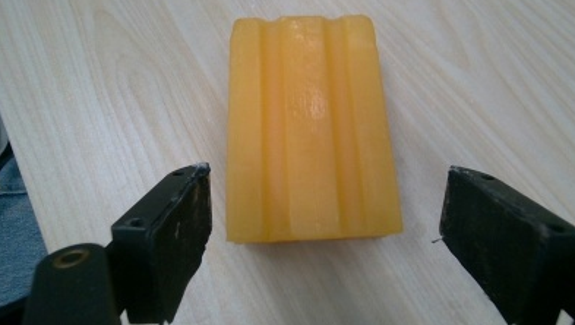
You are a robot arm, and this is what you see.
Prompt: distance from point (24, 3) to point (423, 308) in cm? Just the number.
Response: 28

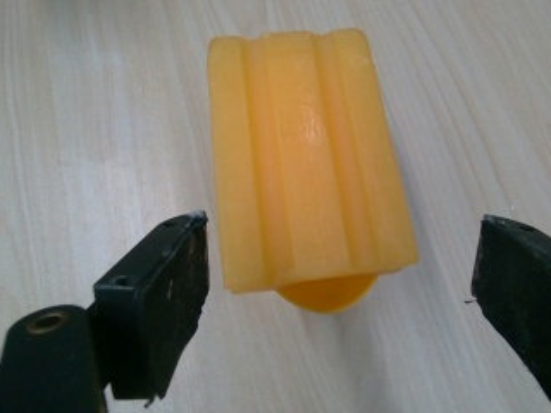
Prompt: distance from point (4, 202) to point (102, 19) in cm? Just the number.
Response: 14

